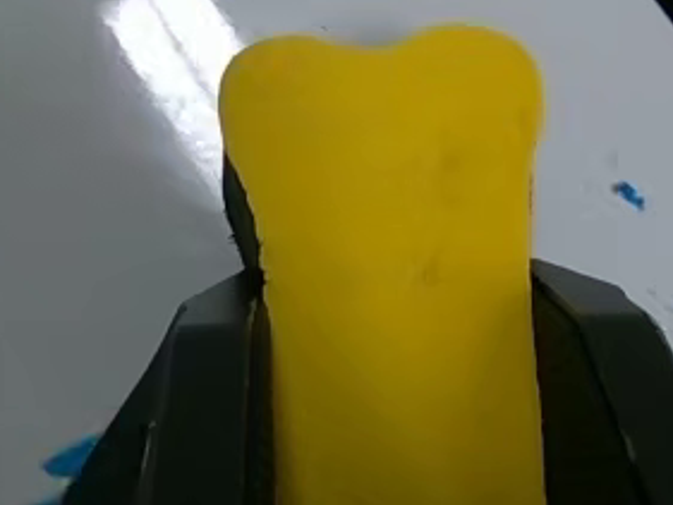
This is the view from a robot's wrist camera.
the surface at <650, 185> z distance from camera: 12.6 cm.
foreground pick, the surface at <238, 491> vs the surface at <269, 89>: The surface at <238, 491>.
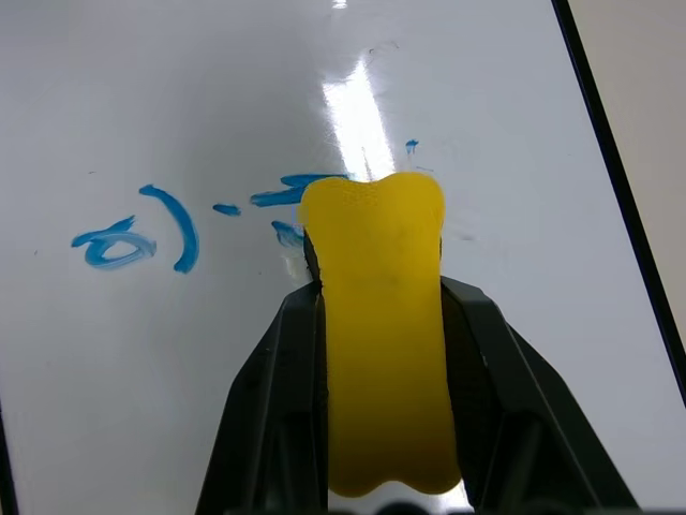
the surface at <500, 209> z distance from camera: 11.7 cm.
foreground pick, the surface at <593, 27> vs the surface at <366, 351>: The surface at <366, 351>.
